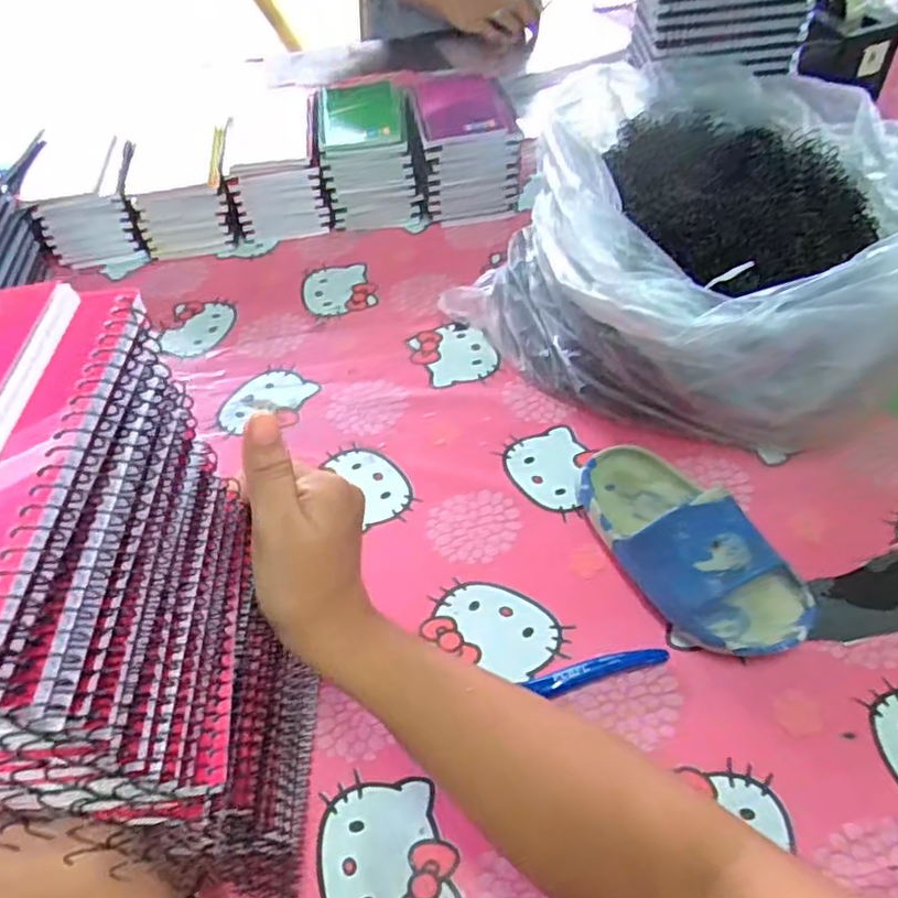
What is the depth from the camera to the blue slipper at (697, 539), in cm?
44.7
